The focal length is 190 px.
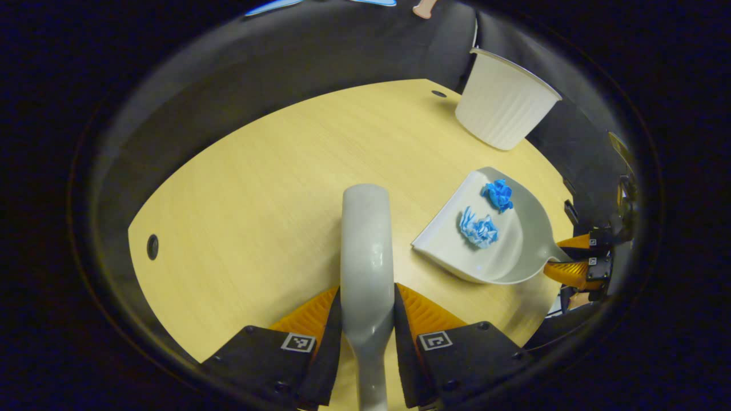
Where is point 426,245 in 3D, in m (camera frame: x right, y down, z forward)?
(0.086, 0.058, 0.239)

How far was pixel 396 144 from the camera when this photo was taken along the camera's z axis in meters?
0.333

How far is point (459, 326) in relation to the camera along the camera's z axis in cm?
7.4

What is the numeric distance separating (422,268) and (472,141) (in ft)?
1.286

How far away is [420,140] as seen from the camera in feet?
1.155

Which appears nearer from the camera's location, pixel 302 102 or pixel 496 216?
pixel 496 216

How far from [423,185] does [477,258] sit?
16.1 centimetres

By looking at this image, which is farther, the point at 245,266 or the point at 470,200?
the point at 470,200

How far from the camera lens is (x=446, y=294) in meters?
0.203

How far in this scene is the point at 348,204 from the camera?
153 millimetres

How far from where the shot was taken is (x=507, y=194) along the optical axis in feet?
0.855

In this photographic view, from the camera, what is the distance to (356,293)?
117 mm

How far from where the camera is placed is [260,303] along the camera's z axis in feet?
0.568

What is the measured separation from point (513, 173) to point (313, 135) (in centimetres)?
49.0

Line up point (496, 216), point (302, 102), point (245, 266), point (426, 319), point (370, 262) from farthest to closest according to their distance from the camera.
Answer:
1. point (302, 102)
2. point (496, 216)
3. point (245, 266)
4. point (370, 262)
5. point (426, 319)

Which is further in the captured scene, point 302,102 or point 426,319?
point 302,102

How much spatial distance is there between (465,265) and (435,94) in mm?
678

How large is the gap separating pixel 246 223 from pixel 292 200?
79 millimetres

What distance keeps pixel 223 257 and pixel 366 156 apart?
29.6cm

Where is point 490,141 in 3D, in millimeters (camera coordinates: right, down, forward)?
(343, -208, 380)

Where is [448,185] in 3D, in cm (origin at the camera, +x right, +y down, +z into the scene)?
(14.8, -4.7, 29.7)

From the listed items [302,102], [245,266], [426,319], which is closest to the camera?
[426,319]

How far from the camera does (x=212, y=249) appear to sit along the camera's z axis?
196 millimetres
